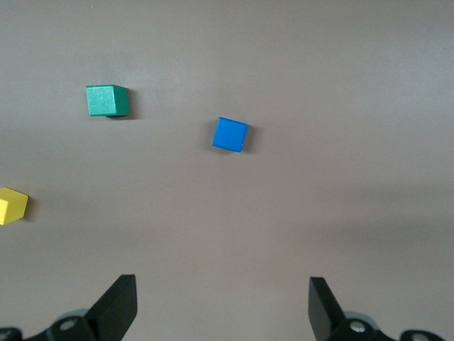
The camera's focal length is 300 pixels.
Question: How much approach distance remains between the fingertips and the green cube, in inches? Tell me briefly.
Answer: Roughly 13.8 in ahead of the tips.

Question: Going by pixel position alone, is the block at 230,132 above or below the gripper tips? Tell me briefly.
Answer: In the image, the block at 230,132 is above the gripper tips.

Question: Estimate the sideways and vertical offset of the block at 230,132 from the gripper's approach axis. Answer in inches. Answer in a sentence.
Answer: To line the gripper up with the block at 230,132 in its own frame, it should move 0.4 in to the left and 3.8 in up.

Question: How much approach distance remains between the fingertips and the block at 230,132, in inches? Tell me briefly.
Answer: Roughly 12.9 in ahead of the tips.

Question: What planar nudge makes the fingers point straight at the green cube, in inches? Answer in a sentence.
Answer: Move 8.6 in to the left and 6.0 in up.

